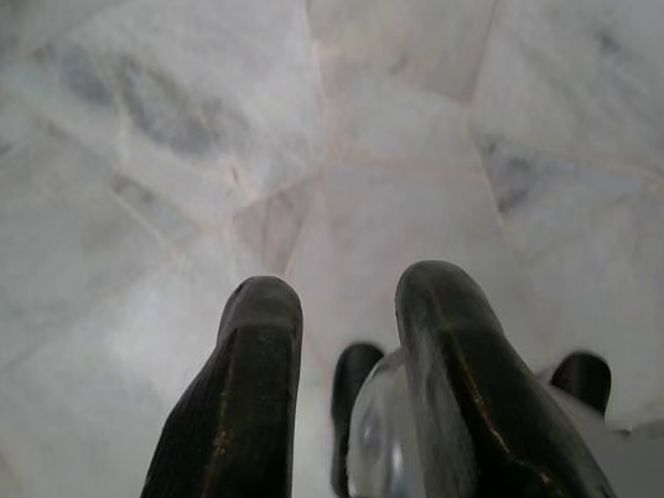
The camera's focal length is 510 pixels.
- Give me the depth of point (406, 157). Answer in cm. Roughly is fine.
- 65 centimeters
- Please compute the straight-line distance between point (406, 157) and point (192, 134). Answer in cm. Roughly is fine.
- 28 centimeters
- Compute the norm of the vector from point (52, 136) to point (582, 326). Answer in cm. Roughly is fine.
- 73 centimeters
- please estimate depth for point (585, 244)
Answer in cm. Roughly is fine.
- 66 centimeters
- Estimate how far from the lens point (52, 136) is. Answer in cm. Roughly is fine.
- 64 centimeters
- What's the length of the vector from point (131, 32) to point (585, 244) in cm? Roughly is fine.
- 65 centimeters
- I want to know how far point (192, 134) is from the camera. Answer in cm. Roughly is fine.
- 65 centimeters
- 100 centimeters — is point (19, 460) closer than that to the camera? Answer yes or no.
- yes
